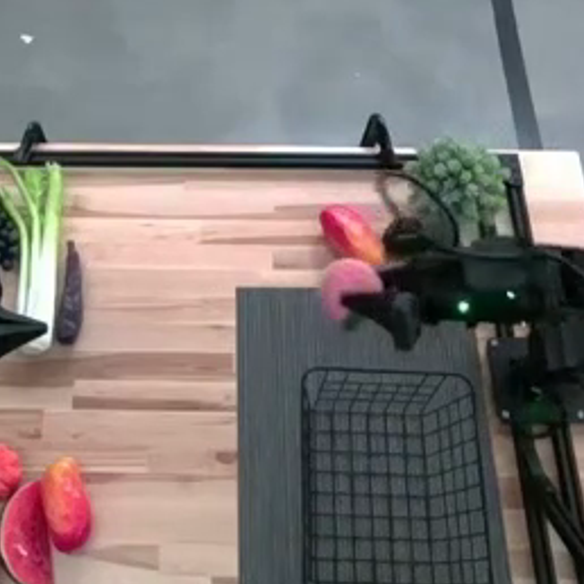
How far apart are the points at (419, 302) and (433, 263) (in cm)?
4.3
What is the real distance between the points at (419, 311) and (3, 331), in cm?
48.1
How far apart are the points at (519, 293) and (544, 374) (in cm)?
27.4
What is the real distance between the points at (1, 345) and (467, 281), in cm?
54.5
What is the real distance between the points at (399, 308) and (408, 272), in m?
0.13
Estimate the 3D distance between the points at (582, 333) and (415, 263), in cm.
24.5
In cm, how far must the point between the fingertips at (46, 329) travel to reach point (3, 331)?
5.1
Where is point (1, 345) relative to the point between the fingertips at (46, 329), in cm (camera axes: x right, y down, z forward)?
-5.4, 1.9, -0.5
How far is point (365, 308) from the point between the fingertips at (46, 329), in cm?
38.4
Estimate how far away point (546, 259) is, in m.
0.67
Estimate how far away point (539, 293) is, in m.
0.72
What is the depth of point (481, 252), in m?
0.70
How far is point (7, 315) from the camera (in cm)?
88.5
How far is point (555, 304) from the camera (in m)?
0.71
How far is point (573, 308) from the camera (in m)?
0.71
